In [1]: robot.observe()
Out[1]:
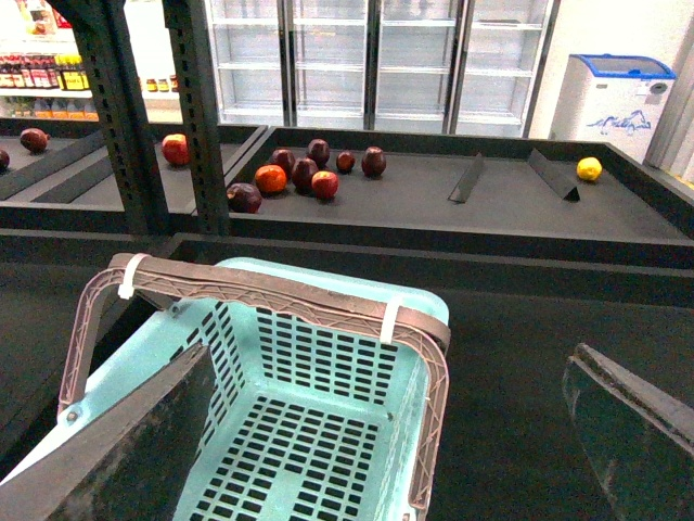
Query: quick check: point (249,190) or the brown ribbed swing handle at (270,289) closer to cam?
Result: brown ribbed swing handle at (270,289)
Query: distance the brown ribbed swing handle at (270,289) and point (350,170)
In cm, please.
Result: 114.7
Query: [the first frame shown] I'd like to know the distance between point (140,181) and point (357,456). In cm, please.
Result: 65.1
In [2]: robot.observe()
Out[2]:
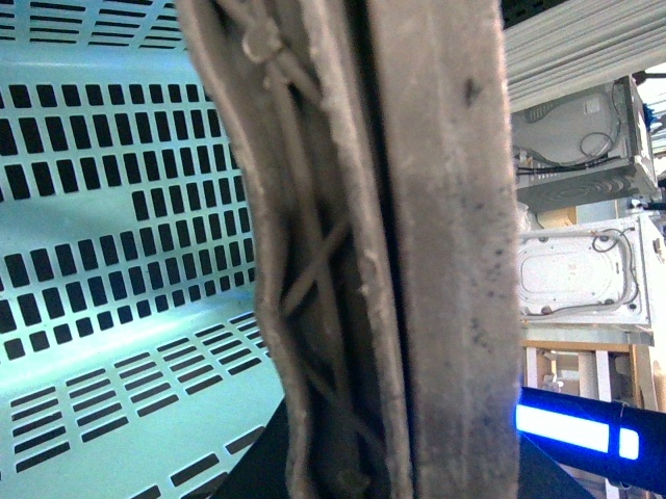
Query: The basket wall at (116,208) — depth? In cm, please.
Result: 27.9
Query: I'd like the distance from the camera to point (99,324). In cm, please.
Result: 28.4
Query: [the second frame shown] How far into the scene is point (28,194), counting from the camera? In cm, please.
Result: 24.8
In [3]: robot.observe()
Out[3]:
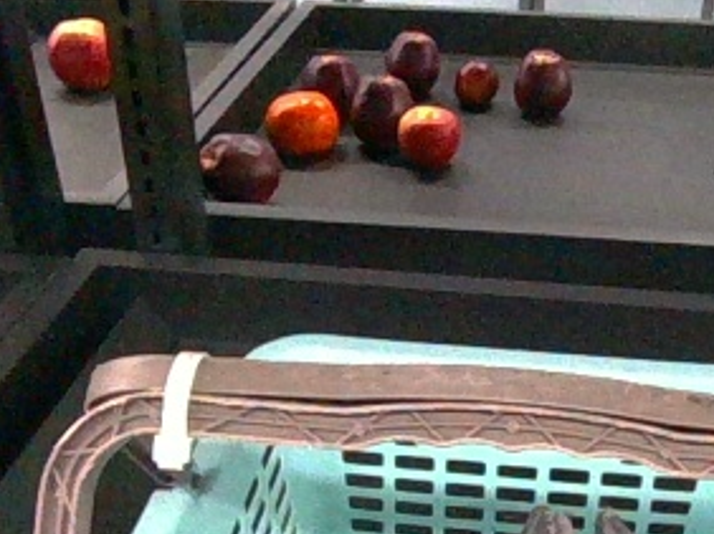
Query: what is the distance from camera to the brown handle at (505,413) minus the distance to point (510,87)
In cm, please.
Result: -118.8
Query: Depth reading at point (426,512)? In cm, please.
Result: 54.9
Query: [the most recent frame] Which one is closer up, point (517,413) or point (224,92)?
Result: point (517,413)
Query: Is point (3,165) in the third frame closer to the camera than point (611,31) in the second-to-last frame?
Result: No.
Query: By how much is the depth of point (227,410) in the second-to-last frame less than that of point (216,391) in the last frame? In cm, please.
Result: 8.1
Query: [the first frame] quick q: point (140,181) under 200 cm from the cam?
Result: Yes.
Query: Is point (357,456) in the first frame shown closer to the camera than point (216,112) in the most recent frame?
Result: Yes.
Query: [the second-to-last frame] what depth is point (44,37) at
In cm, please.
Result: 22.4
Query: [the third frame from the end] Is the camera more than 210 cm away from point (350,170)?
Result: No.
